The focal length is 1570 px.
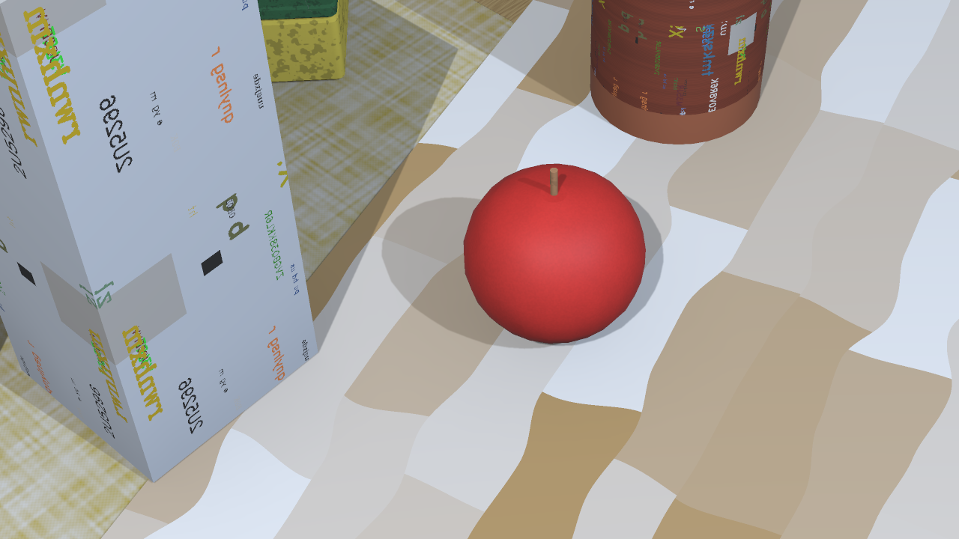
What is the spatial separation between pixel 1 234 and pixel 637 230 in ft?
0.655

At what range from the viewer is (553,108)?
620 millimetres

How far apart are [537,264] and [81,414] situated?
0.158 metres

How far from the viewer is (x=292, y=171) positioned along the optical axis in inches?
23.68

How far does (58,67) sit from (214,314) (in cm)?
11.8

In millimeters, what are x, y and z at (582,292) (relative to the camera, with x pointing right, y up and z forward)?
(33, -7, 501)

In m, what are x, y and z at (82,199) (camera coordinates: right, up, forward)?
(-0.105, 0.019, 0.415)

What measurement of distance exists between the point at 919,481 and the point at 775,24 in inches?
9.11

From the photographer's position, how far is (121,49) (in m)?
0.399

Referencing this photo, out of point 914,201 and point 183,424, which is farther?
point 914,201

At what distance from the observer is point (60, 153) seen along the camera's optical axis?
1.315 ft

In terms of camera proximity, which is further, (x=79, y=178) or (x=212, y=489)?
(x=212, y=489)

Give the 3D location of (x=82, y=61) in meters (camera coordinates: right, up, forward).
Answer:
(-0.099, 0.052, 0.391)

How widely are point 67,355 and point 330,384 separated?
0.290 feet

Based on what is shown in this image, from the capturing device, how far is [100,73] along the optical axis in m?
0.398

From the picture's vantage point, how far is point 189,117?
0.431 meters

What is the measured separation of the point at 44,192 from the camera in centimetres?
41.6

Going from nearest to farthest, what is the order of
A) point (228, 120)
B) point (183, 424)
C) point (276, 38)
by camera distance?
point (228, 120) → point (183, 424) → point (276, 38)

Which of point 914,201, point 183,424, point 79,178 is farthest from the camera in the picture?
point 914,201

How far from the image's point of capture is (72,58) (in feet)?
1.274

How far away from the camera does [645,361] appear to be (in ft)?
1.738

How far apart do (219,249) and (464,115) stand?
0.574ft
